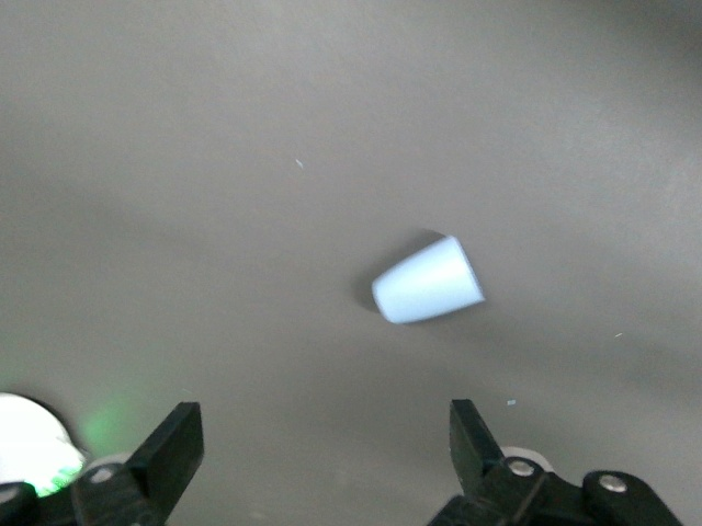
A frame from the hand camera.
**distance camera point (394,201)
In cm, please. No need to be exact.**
49 centimeters

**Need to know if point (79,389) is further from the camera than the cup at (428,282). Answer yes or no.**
yes

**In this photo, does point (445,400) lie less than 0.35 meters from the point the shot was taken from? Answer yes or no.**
no

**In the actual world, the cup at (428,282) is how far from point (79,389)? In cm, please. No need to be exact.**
51 centimeters

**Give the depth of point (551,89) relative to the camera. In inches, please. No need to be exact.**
18 inches

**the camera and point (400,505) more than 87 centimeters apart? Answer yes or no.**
no

